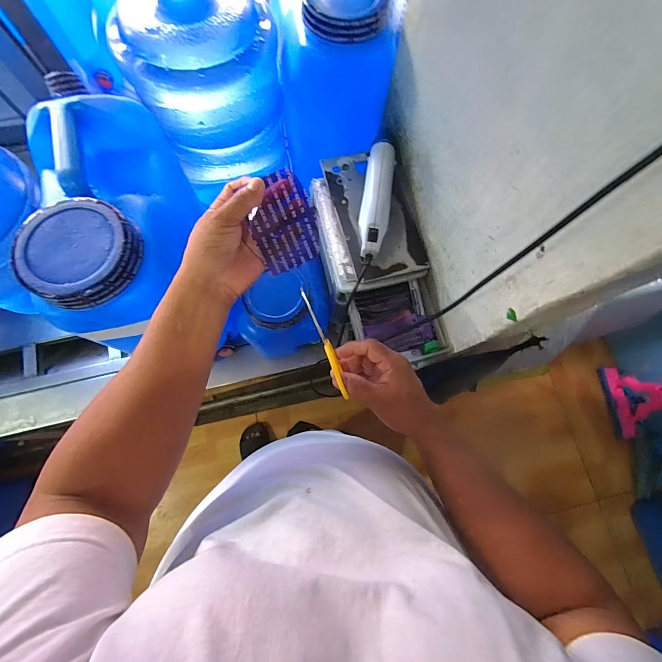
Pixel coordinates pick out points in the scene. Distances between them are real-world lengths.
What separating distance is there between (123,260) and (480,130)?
0.401m

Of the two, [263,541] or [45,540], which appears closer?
[45,540]

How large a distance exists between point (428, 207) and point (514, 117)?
20.5 cm

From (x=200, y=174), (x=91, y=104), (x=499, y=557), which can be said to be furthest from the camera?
(x=200, y=174)

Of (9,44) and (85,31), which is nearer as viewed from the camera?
(9,44)

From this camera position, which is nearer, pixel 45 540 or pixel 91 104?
pixel 45 540

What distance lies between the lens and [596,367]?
5.057ft

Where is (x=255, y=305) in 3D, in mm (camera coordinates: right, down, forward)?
(-118, -40, 531)

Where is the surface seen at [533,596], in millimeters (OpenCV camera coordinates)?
(190, 249, 319)

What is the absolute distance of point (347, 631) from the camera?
20.0 cm

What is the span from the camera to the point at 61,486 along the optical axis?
26.3cm

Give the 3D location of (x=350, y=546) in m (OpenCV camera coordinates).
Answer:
(0.016, 0.172, 0.272)

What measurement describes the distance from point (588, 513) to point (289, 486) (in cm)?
161.3

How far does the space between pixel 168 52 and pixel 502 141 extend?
0.478 metres

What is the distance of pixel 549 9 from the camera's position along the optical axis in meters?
0.259

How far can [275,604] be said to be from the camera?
0.195 meters

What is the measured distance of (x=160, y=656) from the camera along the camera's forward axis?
162mm

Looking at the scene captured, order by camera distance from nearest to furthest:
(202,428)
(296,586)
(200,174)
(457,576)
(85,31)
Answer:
(296,586)
(457,576)
(200,174)
(85,31)
(202,428)

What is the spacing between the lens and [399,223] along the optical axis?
1.878 feet

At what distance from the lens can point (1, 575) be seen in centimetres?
20.3

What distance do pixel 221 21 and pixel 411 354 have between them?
0.561 metres

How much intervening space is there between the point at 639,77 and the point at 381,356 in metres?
0.285

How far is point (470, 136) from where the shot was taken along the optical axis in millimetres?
381
